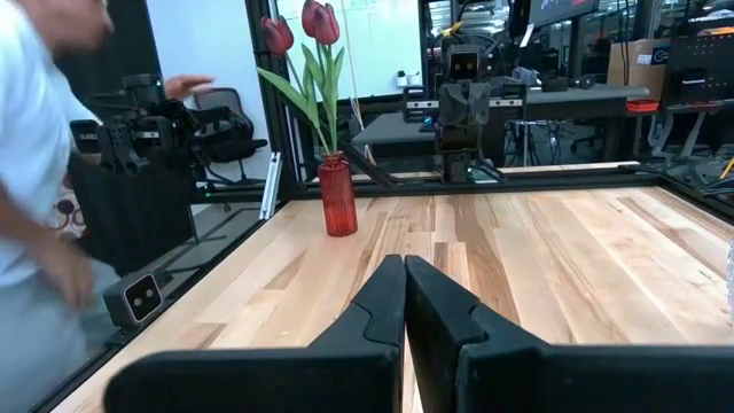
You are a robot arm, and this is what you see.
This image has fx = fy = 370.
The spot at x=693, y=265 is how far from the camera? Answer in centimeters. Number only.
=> 42.8
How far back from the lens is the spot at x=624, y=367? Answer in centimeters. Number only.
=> 3.5
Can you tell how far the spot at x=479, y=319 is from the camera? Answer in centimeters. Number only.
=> 6.8
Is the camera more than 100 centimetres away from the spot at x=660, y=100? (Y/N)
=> Y
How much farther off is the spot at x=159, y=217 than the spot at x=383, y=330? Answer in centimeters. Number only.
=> 247.5
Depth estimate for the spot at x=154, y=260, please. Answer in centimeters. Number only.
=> 251.7
